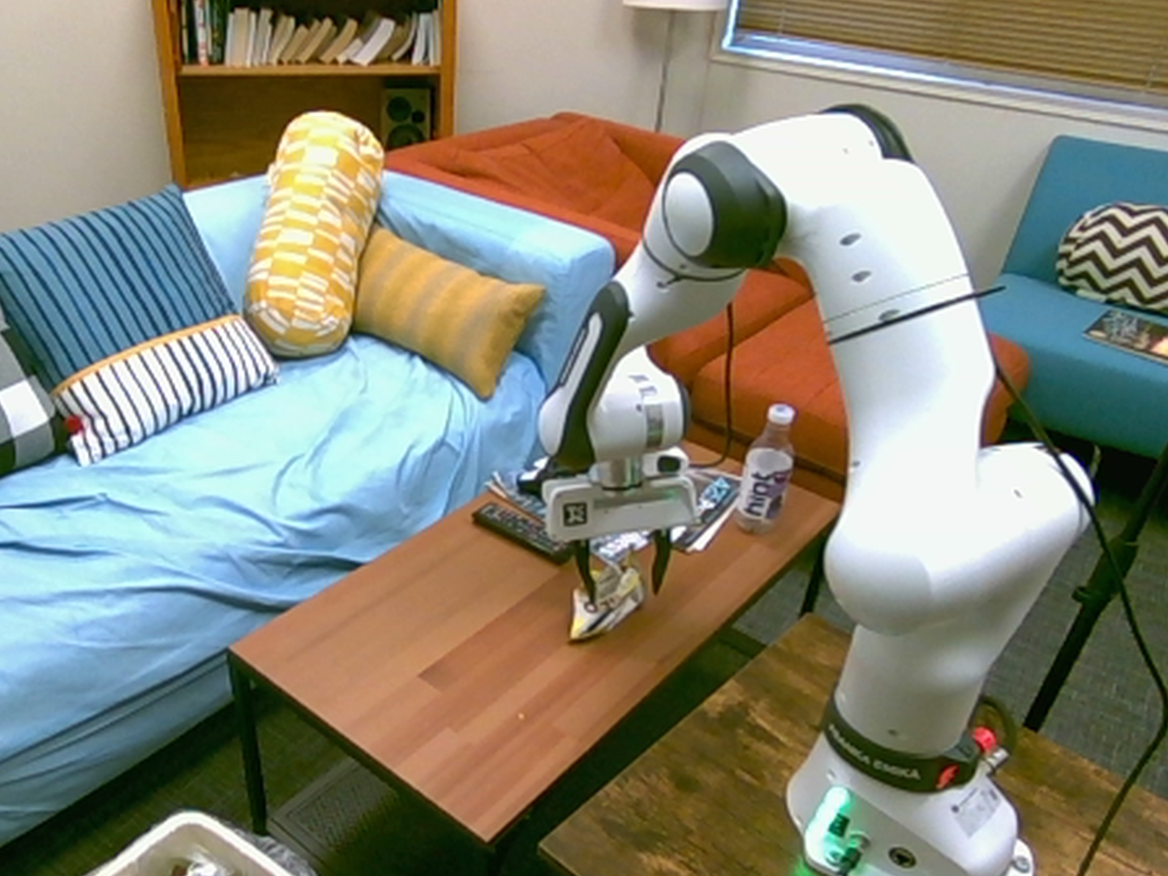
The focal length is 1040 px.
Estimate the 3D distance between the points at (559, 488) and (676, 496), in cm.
15.4
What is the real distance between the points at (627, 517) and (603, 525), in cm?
3.2
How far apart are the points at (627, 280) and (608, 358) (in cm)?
8.2
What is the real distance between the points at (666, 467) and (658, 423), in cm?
13.7
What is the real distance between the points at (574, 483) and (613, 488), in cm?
5.1
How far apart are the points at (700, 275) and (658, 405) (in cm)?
21.8
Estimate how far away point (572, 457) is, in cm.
118.8
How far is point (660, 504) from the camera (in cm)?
135.1
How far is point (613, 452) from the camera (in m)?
1.20
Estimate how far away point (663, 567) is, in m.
1.39
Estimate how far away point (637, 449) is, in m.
1.21
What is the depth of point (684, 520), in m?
1.36
